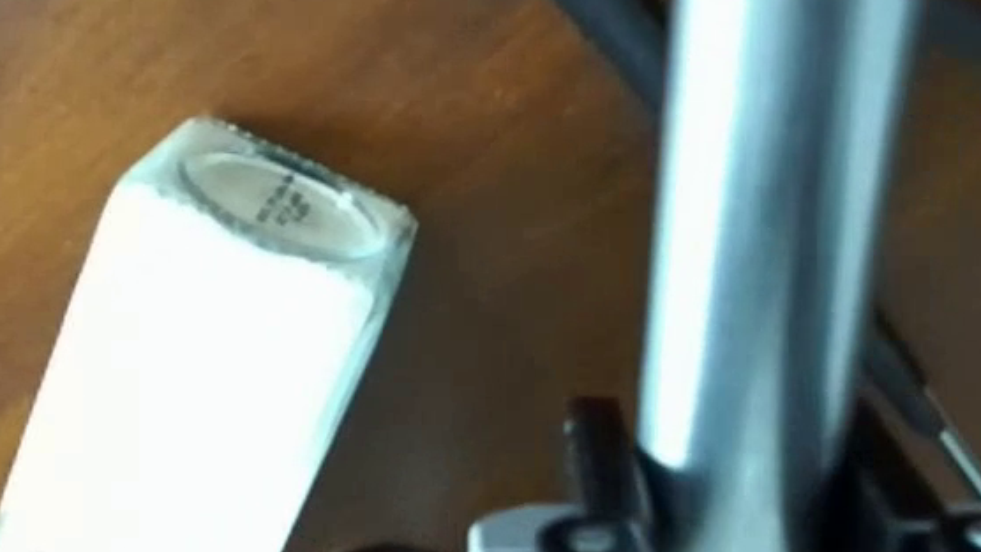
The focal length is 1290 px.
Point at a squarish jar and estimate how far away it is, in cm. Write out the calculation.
Pixel: (179, 452)
Opposite edges: (34, 399), (297, 516)
Apparent size = √((297 - 34)² + (516 - 399)²) = 288 px
Real size ≈ 4.3 cm
Depth = focal length · real size / apparent size = 1290 · 4.3 / 288 = 19.3 cm
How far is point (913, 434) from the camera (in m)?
0.22
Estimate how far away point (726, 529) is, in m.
0.15
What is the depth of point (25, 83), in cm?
21.3
